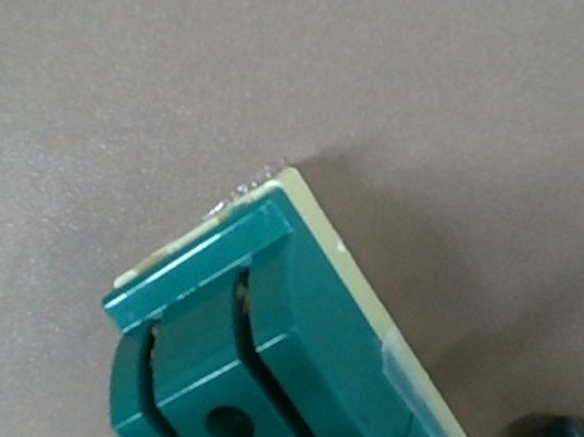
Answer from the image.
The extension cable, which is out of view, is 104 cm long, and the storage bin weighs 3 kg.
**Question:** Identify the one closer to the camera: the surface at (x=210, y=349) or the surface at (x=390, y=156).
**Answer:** surface at (x=210, y=349)

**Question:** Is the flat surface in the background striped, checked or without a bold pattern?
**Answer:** The surface has no bold pattern, just a plain, slightly grainy look.

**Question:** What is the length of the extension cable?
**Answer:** 104 cm

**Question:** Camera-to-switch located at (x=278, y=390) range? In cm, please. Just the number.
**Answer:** 11.6

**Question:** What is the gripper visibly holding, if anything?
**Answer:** Nothing that can be seen

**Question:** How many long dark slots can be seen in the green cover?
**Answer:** Two long dark slots can be seen in the green cover.

